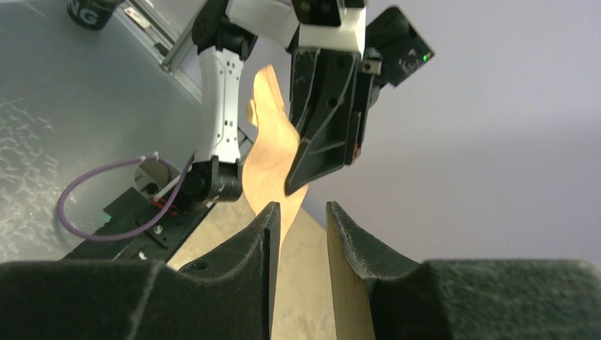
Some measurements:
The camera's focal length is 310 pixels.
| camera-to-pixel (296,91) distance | 257 mm |
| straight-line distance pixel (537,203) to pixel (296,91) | 733 mm |
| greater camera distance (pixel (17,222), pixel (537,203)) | pixel (537,203) |
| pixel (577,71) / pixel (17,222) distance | 936 mm |
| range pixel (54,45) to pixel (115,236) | 405 mm |
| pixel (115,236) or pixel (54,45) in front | pixel (115,236) |
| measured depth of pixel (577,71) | 569 mm |
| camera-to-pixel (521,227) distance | 757 mm |
